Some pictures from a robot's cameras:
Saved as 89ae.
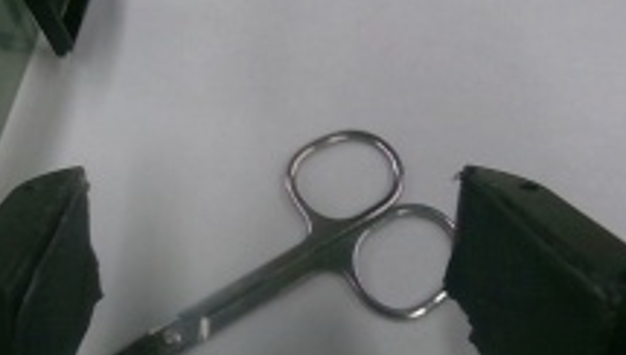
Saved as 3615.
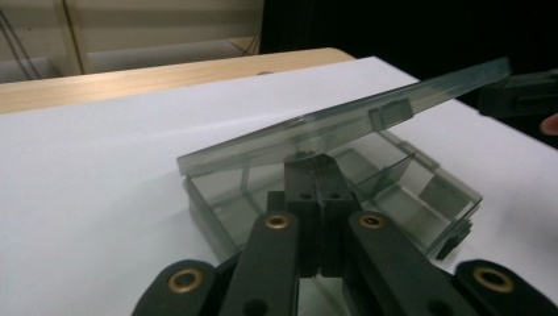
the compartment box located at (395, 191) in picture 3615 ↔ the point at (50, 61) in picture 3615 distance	1484 millimetres
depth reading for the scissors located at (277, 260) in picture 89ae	130 millimetres
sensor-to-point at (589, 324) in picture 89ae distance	72 millimetres
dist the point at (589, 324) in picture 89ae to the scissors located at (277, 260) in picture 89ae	68 millimetres
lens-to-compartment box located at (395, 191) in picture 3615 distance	277 millimetres
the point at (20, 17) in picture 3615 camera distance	1045 millimetres
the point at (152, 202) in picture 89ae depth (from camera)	131 millimetres
